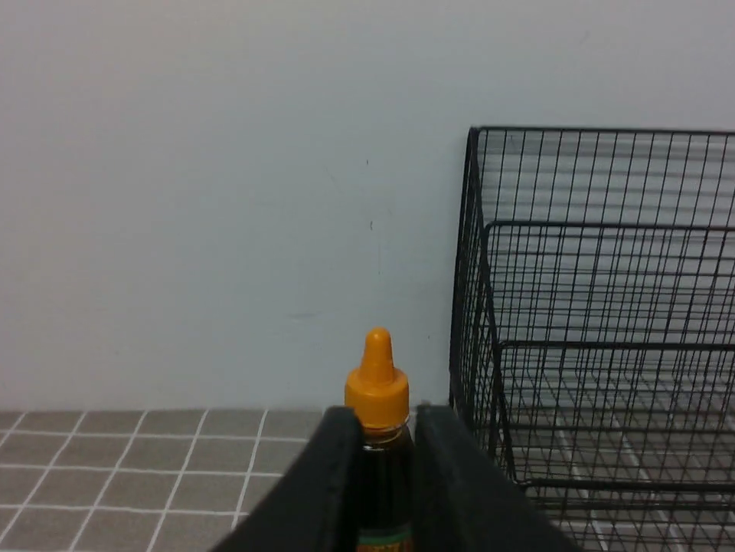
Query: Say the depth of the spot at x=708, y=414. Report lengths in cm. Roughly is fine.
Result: It's 57 centimetres away.
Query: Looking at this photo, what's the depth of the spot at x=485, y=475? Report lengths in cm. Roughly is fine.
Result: 9 centimetres, roughly.
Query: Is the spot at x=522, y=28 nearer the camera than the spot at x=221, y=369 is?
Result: yes
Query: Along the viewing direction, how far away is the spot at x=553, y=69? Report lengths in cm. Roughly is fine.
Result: Approximately 49 centimetres.
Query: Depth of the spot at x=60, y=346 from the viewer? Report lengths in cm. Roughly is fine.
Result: The spot at x=60, y=346 sits about 55 centimetres away.
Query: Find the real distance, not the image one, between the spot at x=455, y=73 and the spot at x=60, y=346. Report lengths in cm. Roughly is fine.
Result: 37 centimetres
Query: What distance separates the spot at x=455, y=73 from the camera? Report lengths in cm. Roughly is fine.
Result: That's 49 centimetres.
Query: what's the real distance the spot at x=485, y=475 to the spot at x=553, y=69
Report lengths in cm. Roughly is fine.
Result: Roughly 45 centimetres.
